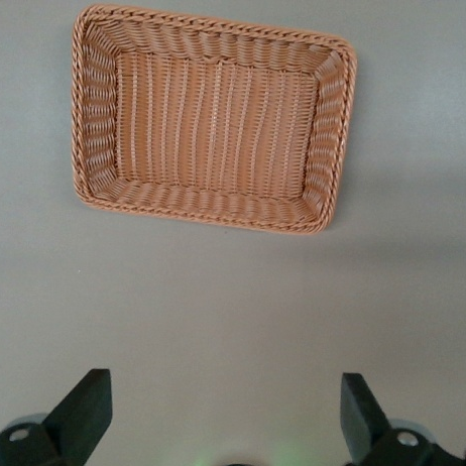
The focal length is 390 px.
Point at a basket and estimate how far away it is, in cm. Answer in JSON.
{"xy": [211, 120], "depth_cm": 54.4}
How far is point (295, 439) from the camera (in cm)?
67.8
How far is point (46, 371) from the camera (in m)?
0.65
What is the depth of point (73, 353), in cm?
64.0
